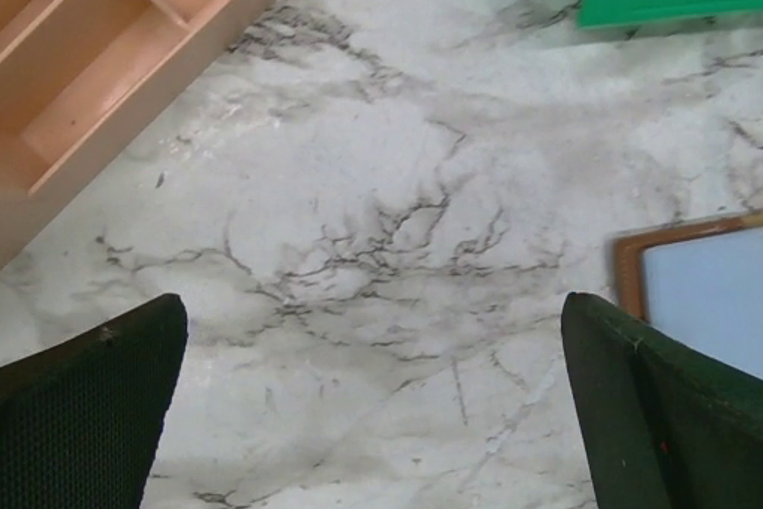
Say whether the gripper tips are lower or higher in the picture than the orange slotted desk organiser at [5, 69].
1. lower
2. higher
1.
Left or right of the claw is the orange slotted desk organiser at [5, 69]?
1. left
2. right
1.
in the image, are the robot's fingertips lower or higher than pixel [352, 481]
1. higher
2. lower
1.
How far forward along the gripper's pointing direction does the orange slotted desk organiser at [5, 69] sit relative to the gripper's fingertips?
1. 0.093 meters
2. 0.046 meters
1.
